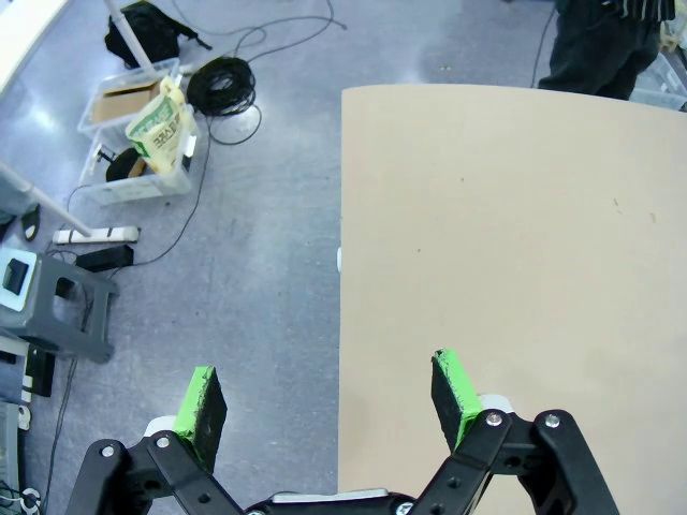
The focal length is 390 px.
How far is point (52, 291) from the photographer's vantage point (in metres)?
1.118

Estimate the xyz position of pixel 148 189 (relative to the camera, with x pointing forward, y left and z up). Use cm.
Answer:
(155.2, 85.7, 32.5)

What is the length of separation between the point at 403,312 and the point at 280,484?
1.088m

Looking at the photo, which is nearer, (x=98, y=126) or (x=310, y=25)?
(x=98, y=126)

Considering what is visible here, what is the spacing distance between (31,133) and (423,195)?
114.30 inches

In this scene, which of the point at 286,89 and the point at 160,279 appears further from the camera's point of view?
the point at 286,89

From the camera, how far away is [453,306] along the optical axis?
358 millimetres

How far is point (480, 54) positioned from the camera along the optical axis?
170.5 centimetres

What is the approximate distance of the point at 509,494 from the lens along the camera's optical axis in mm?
304

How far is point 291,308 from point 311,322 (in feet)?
0.298

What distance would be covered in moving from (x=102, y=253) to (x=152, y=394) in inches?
26.27

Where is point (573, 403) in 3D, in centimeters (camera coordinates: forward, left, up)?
(31.0, -22.1, -13.5)

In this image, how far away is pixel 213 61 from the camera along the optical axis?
1.847m

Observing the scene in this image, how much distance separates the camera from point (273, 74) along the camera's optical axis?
1.785 m

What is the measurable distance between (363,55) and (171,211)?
47.09 inches

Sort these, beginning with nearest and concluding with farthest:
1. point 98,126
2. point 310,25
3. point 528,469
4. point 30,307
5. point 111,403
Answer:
point 528,469, point 30,307, point 111,403, point 98,126, point 310,25

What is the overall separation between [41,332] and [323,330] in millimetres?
1027

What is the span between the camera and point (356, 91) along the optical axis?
45.9 cm

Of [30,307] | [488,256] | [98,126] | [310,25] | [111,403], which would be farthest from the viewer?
[310,25]

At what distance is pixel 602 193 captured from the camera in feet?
1.242

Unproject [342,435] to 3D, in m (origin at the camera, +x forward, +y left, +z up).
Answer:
(0.329, 0.000, -0.156)

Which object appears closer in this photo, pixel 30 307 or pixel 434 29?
pixel 30 307

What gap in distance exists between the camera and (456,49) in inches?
68.04
